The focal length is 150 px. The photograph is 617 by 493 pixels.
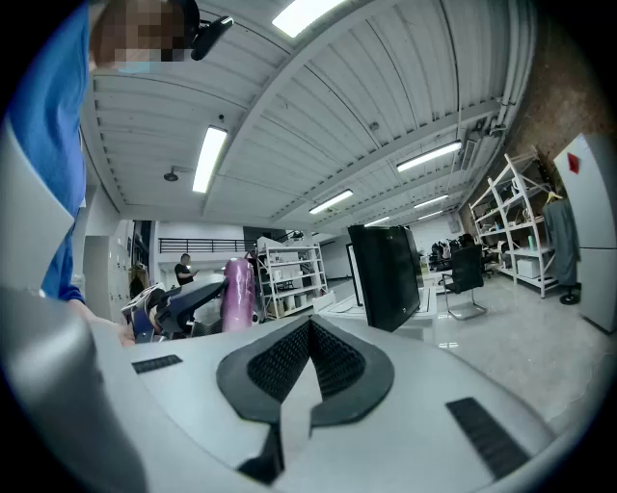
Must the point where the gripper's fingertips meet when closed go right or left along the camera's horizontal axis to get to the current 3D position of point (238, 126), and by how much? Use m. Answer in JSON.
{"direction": "left", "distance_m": 0.812}

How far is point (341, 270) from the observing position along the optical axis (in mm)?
6295

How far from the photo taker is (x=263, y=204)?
3447mm

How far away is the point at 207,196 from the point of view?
232.0 centimetres

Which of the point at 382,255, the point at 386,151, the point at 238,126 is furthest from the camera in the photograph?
the point at 386,151

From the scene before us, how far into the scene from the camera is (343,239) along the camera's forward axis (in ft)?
20.268

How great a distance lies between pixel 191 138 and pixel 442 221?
7559 millimetres

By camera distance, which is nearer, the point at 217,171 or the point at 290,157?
the point at 217,171

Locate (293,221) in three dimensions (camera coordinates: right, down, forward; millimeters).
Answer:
(-602, -733, 4934)

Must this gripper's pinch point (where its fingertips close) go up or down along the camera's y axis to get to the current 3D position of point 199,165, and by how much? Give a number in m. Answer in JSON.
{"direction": "up", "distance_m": 0.976}

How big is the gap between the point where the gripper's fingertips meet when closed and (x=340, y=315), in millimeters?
966

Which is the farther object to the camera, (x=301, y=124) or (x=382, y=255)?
(x=301, y=124)

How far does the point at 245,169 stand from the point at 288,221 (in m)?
2.717

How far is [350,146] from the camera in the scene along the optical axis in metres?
2.057

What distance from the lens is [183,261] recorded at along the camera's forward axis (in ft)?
8.674

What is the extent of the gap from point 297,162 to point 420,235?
18.936ft

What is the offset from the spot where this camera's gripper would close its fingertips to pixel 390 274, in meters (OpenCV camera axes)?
(0.358, 0.087, 0.477)

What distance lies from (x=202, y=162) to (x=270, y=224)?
300.9cm

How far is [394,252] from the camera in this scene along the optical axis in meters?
0.643

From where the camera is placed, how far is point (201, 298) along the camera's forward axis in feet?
0.469

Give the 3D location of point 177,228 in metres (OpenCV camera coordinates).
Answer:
(-5.359, -0.584, 4.616)

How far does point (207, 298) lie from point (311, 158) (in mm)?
2548

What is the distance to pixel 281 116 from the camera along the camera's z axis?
1396 mm

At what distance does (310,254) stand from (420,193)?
4269mm

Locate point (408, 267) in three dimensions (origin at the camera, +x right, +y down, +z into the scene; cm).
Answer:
(51.9, 12.9, 68.5)

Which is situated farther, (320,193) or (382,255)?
(320,193)

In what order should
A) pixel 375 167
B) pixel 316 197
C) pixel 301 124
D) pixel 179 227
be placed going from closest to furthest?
pixel 301 124 → pixel 375 167 → pixel 316 197 → pixel 179 227
